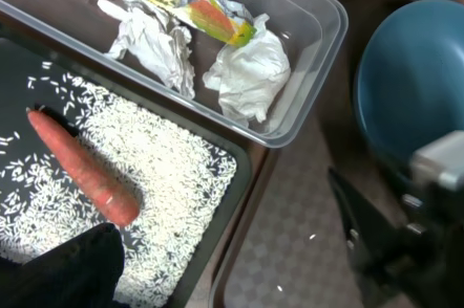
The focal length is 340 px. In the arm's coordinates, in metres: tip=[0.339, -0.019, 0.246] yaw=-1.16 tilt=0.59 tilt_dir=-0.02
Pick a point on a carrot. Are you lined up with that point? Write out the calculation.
Carrot: at (108, 196)
Spot straight below the gripper: (210, 170)
Offset right in the image ≈ -0.088 m
Offset up in the image ≈ -0.020 m
Image right, in the arm's axes = (cos(yaw), sin(yaw)) = (cos(-1.16), sin(-1.16)) = (0.399, -0.917)
Image up, in the arm's axes = (-sin(yaw), cos(yaw)) = (0.917, 0.399)
Move = offset right · image right + offset up · image up = -0.088 · (0.399, -0.917) + (-0.020) · (0.917, 0.399) = (-0.053, 0.073) m
Goal = tip + move = (0.339, -0.019) + (-0.053, 0.073) = (0.286, 0.054) m
Distance to move = √((-0.053)² + 0.073²) = 0.090 m
Lined up (within 0.02 m)? 0.090 ≥ 0.02, so no
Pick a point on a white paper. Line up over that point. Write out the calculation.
White paper: at (153, 36)
Spot straight below the gripper: (210, 170)
Offset right in the image ≈ -0.055 m
Offset up in the image ≈ 0.119 m
Image right, in the arm's axes = (cos(yaw), sin(yaw)) = (cos(-1.16), sin(-1.16)) = (0.399, -0.917)
Image up, in the arm's axes = (-sin(yaw), cos(yaw)) = (0.917, 0.399)
Move = offset right · image right + offset up · image up = -0.055 · (0.399, -0.917) + 0.119 · (0.917, 0.399) = (0.087, 0.098) m
Goal = tip + move = (0.339, -0.019) + (0.087, 0.098) = (0.426, 0.079) m
Distance to move = √(0.087² + 0.098²) = 0.131 m
Already lined up (within 0.02 m)? 0.131 ≥ 0.02, so no
